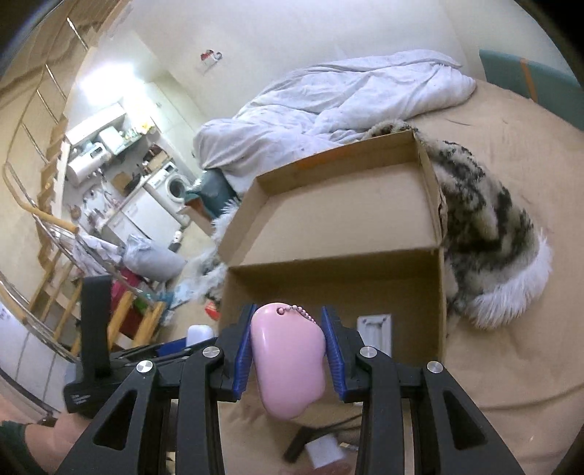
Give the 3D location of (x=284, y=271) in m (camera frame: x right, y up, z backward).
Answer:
(-0.009, -0.024, -0.295)

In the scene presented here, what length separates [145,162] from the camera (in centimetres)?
245.7

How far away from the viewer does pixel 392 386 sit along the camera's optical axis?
0.181 feet

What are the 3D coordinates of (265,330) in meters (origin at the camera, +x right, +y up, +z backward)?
(-0.011, -0.032, -0.090)

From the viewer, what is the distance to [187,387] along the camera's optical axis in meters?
0.054

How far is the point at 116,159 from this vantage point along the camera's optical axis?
2.189 metres

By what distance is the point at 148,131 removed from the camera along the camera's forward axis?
2.310 metres

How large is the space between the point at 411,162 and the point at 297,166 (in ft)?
0.608

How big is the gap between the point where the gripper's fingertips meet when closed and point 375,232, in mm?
142

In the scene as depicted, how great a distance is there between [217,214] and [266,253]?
0.396 m

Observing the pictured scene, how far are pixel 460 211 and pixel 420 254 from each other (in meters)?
0.114

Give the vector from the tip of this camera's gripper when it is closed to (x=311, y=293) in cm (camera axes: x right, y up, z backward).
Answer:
(3.1, -2.6, -21.7)

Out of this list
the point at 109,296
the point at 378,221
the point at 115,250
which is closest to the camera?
the point at 109,296

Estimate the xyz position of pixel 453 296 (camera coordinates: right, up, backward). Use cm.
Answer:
(20.2, -5.4, -22.2)

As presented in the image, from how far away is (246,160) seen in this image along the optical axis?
58.1 cm

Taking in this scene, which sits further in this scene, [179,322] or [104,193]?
[104,193]

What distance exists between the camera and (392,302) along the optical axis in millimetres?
272

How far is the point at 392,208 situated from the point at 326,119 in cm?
73.0

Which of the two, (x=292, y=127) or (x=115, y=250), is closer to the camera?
(x=292, y=127)

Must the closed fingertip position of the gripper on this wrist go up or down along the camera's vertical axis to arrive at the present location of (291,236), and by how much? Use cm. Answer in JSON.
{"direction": "up", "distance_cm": 5.8}

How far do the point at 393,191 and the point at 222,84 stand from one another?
1706 millimetres

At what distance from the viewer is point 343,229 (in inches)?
9.94

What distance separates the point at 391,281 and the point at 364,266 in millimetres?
70

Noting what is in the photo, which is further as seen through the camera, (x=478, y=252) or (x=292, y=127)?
(x=292, y=127)

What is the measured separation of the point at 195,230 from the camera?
2436mm

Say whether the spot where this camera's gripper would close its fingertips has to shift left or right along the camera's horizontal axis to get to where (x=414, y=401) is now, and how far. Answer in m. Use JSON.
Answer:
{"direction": "right", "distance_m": 0.043}

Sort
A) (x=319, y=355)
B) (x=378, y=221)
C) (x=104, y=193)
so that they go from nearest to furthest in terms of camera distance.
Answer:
1. (x=319, y=355)
2. (x=378, y=221)
3. (x=104, y=193)
